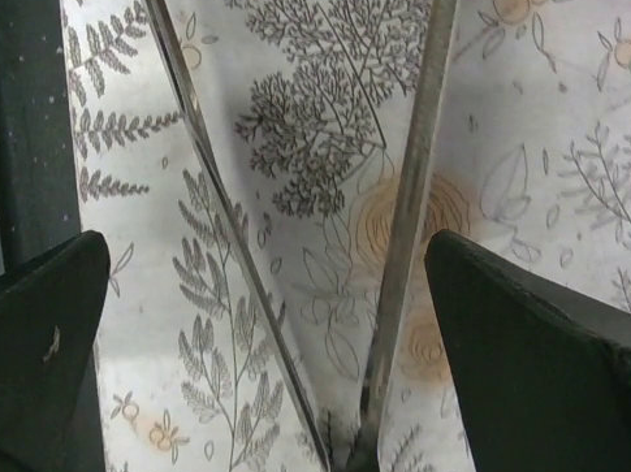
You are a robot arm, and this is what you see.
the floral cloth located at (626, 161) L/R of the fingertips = right
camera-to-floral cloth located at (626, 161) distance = 18.5 cm
